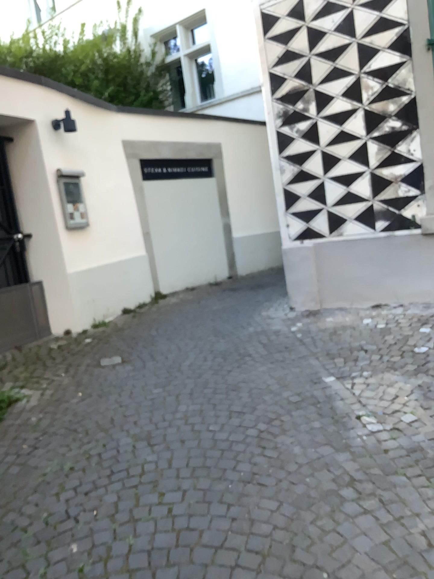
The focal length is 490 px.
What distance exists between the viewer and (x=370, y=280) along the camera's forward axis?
4.41 metres

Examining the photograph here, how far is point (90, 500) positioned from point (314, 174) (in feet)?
11.2

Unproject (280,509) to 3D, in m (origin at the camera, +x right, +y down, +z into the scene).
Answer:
(0.26, 0.90, 1.96)

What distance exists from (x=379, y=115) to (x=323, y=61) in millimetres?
708

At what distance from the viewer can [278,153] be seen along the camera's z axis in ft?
15.5

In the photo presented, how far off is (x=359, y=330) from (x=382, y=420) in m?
1.45

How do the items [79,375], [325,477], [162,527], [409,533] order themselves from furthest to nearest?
[79,375], [325,477], [162,527], [409,533]

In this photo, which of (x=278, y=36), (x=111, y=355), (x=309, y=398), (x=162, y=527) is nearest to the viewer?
(x=162, y=527)

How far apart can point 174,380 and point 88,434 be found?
0.84m

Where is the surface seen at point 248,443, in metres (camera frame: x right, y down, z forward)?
(0.17, 0.81, 2.48)

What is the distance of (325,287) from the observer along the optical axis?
4.70 metres

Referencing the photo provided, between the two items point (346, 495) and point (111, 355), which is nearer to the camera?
point (346, 495)

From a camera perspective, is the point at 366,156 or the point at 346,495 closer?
the point at 346,495

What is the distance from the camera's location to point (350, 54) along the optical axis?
411cm

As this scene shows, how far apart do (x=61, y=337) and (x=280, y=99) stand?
10.2 feet

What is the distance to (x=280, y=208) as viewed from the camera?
15.9ft

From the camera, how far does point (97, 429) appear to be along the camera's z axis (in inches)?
110

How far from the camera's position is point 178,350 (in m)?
4.11

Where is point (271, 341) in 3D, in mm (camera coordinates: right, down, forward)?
(463, 489, 4090)

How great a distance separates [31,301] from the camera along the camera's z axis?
4766mm

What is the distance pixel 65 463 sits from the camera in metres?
2.45

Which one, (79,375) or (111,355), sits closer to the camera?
(79,375)

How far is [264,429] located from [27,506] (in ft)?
3.93
